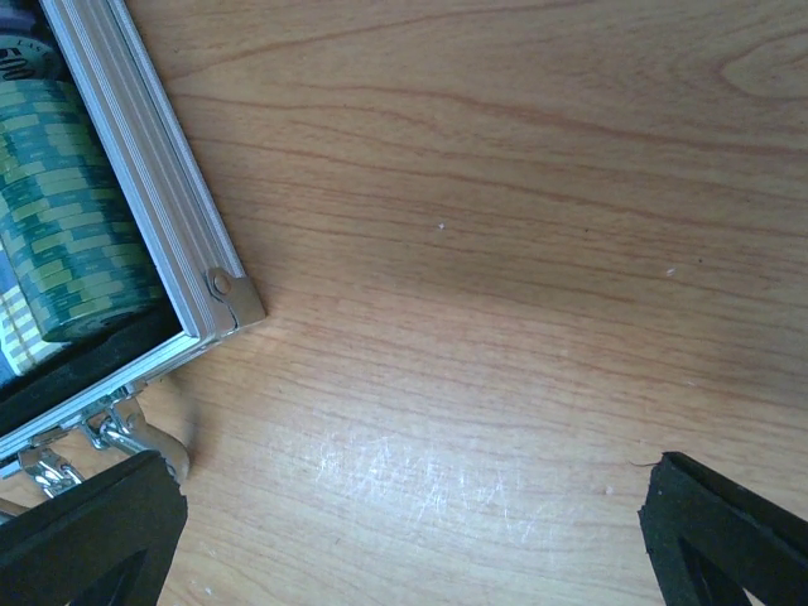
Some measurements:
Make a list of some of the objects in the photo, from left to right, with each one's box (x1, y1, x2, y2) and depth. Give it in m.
green poker chip: [0, 155, 112, 193]; 0.132 m
green poker chip: [0, 167, 117, 211]; 0.132 m
green poker chip: [0, 187, 128, 225]; 0.136 m
green poker chip: [0, 210, 135, 242]; 0.132 m
green poker chip: [0, 97, 88, 125]; 0.139 m
green poker chip: [0, 86, 83, 112]; 0.137 m
green poker chip: [0, 111, 92, 134]; 0.138 m
green poker chip: [0, 138, 106, 164]; 0.133 m
green poker chip: [0, 124, 97, 144]; 0.134 m
green poker chip: [0, 80, 78, 95]; 0.135 m
green poker chip: [0, 196, 134, 235]; 0.132 m
silver aluminum case: [0, 0, 265, 476]; 0.142 m
green poker chip: [4, 221, 139, 259]; 0.140 m
green poker chip: [5, 230, 143, 266]; 0.141 m
green poker chip: [13, 244, 152, 282]; 0.137 m
green poker chip: [19, 255, 157, 292]; 0.141 m
green poker chip: [19, 265, 159, 300]; 0.140 m
green poker chip: [29, 280, 163, 319]; 0.135 m
green poker chip: [32, 287, 164, 342]; 0.133 m

